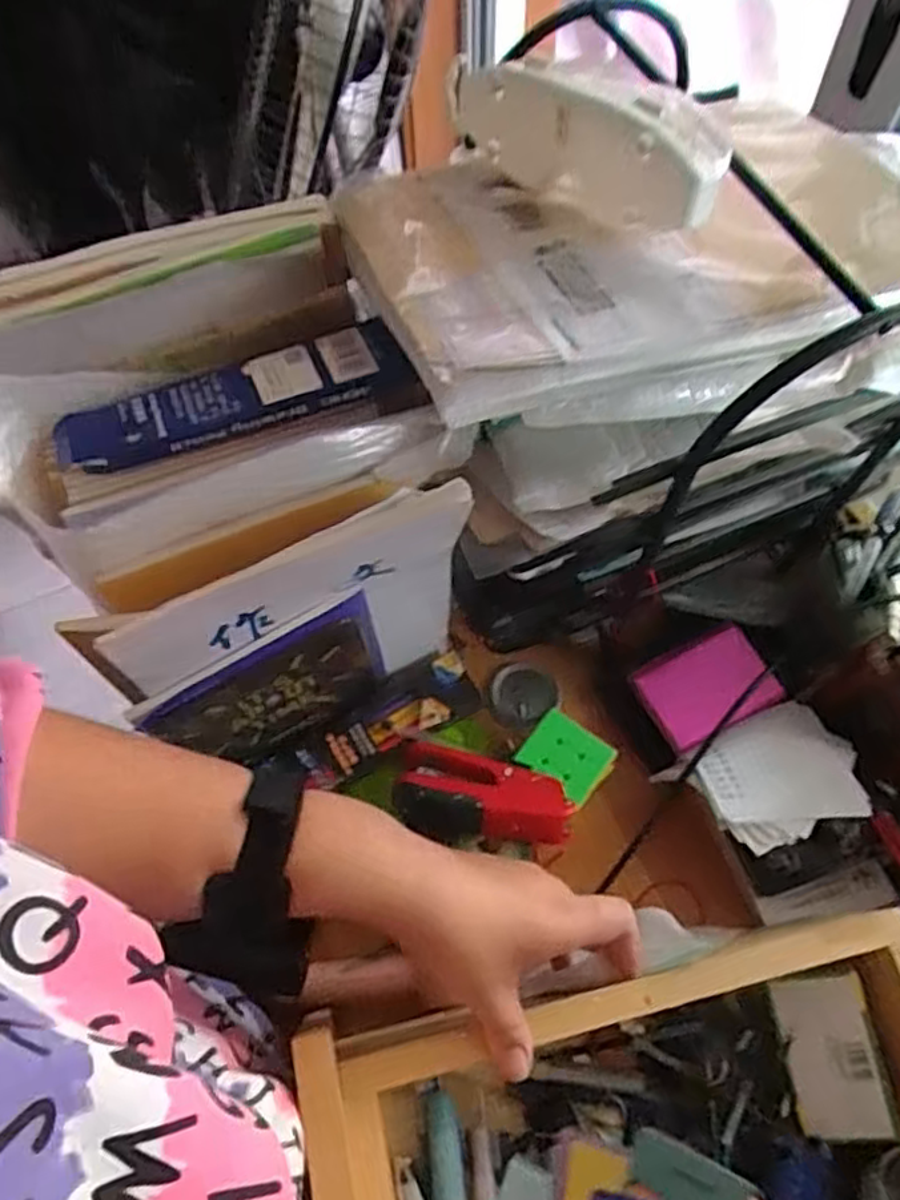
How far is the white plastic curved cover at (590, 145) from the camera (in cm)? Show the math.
Edge pixels: (449, 97), (721, 184)
Physical span ≈ 15.7 cm
Span in the image = √((721 − 449)² + (184 − 97)²) = 286 px
Focal length ≈ 800 px
Distance from the camera = focal length × physical span ÷ span in the image = 800 × 15.7 ÷ 286 = 43.9 cm
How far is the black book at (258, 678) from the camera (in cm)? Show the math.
Edge pixels: (135, 729), (366, 598)
Physical span ≈ 17.1 cm
Span in the image = √((366 − 135)² + (729 − 598)²) = 266 px
Distance from the camera = focal length × physical span ÷ span in the image = 800 × 17.1 ÷ 266 = 51.4 cm
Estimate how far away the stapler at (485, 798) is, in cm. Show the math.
Edge pixels: (397, 780), (570, 827)
Physical span ≈ 12.2 cm
Span in the image = √((570 − 397)² + (827 − 780)²) = 179 px
Distance from the camera = focal length × physical span ÷ span in the image = 800 × 12.2 ÷ 179 = 54.5 cm
